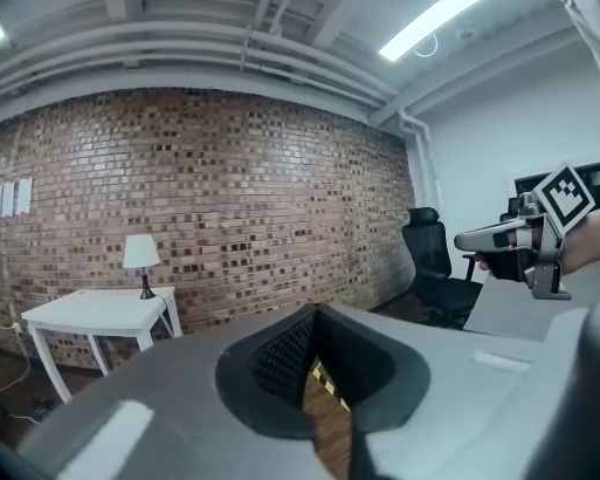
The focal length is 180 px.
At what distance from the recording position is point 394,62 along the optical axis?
1.29 m

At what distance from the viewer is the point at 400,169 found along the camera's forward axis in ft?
7.12

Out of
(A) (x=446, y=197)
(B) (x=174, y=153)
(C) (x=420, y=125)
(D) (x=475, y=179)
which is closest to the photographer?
(B) (x=174, y=153)

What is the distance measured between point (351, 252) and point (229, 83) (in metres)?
2.02

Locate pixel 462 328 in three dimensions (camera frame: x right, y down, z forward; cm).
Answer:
(127.6, 76.3, 103.7)

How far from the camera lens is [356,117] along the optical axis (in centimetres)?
182.5

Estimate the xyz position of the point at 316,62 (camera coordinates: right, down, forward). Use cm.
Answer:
(12.8, -170.1, 120.2)

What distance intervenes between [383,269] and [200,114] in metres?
2.43

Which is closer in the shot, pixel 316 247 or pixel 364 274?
pixel 316 247

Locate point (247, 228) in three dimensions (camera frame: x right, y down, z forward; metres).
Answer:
(-0.408, -0.081, 1.346)

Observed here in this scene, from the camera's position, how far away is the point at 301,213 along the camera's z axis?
1534mm

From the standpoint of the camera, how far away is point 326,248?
5.396ft

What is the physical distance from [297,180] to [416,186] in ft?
6.36

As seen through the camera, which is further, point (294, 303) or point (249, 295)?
point (294, 303)

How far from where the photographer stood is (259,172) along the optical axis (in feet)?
4.49

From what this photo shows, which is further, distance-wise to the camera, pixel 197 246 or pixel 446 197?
pixel 446 197

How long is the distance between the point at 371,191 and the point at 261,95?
5.144 feet

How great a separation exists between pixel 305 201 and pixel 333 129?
36.83 inches

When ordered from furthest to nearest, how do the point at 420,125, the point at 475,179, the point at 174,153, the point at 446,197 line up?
the point at 446,197 → the point at 420,125 → the point at 475,179 → the point at 174,153

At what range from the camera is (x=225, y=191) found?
126.5 cm

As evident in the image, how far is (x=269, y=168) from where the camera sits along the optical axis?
1.41m

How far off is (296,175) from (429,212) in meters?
1.32

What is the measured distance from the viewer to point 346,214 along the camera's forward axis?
174.3cm
